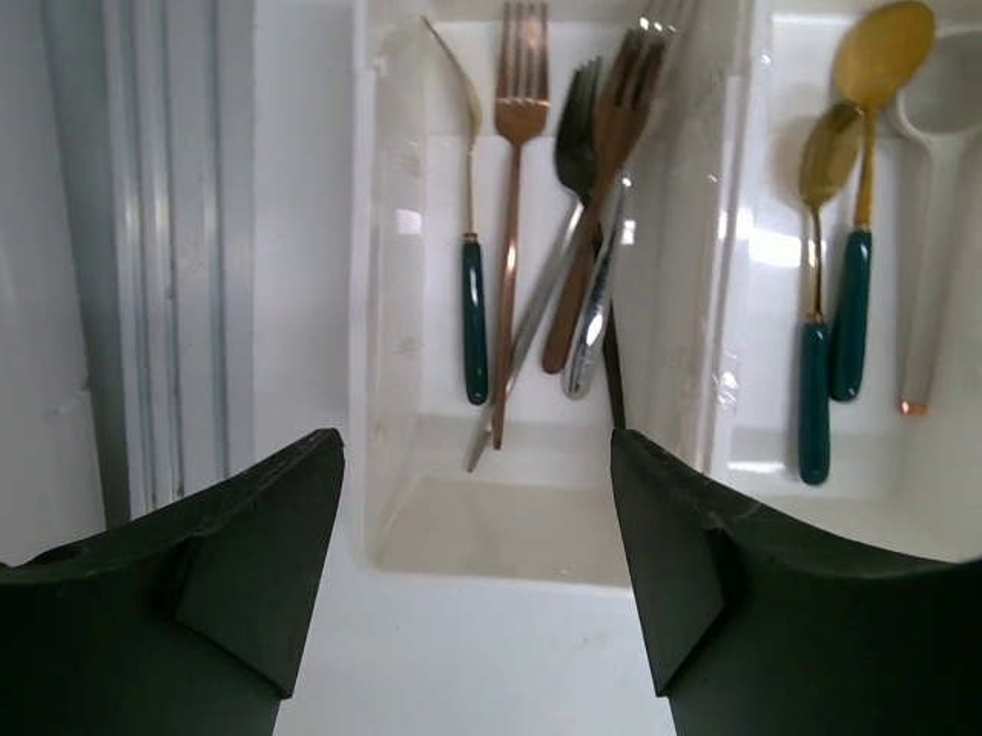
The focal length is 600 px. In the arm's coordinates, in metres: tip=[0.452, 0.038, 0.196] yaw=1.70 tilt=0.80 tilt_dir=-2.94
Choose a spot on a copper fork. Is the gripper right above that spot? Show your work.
Copper fork: at (523, 62)
Where the gripper would land: (509, 379)
Gap right in the picture ~ 0.008 m
Gap up in the picture ~ 0.155 m
Picture right, in the arm's axes = (cos(yaw), sin(yaw)) = (cos(1.70), sin(1.70)) = (-0.129, 0.992)
Picture up, in the arm's axes = (-sin(yaw), cos(yaw)) = (-0.992, -0.129)
Move = gap right * picture right + gap up * picture up = 0.008 * (-0.129, 0.992) + 0.155 * (-0.992, -0.129) = (-0.155, -0.012) m
New position = tip + move = (0.452, 0.038) + (-0.155, -0.012) = (0.297, 0.026) m
Length of the move = sqrt((-0.155)**2 + (-0.012)**2) = 0.155 m
Lined up (within 0.02 m)? 0.155 >= 0.02, so no
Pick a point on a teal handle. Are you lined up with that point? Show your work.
Teal handle: at (853, 287)
Where the gripper would land: (509, 379)
Gap right in the picture ~ 0.167 m
Gap up in the picture ~ 0.045 m
Picture right, in the arm's axes = (cos(yaw), sin(yaw)) = (cos(1.70), sin(1.70)) = (-0.129, 0.992)
Picture up, in the arm's axes = (-sin(yaw), cos(yaw)) = (-0.992, -0.129)
Move = gap right * picture right + gap up * picture up = 0.167 * (-0.129, 0.992) + 0.045 * (-0.992, -0.129) = (-0.066, 0.160) m
New position = tip + move = (0.452, 0.038) + (-0.066, 0.160) = (0.386, 0.198) m
Length of the move = sqrt((-0.066)**2 + 0.160**2) = 0.173 m
Lined up (within 0.02 m)? 0.173 >= 0.02, so no
